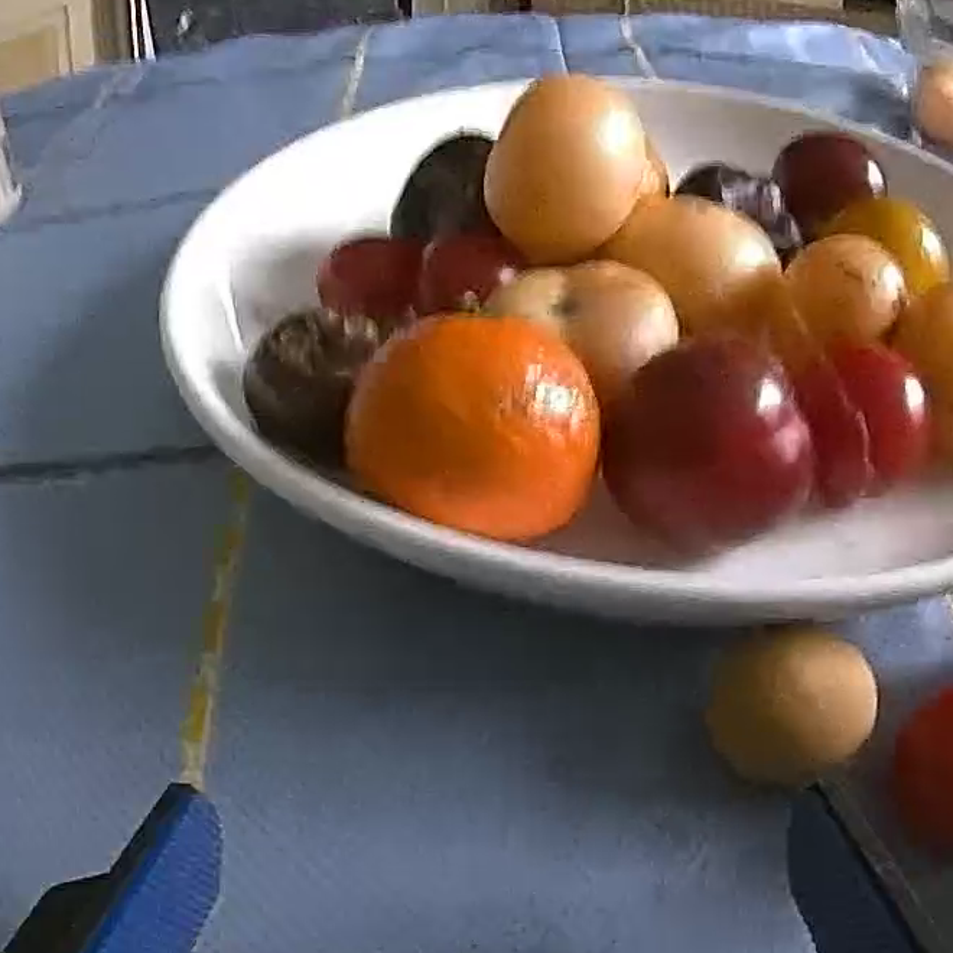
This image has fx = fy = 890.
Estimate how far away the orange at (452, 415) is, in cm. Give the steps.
Real span ≈ 4.2 cm
Endpoints: (354, 391), (598, 452)
Span in pixels = sqrt((598 - 354)^2 + (452 - 391)^2) = 252 px
Distance from the camera = focal length * real span / span in pixels = 890 * 4.2 / 252 = 14.8 cm
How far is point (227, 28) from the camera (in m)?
1.07
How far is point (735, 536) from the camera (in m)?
0.16
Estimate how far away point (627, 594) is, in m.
0.13
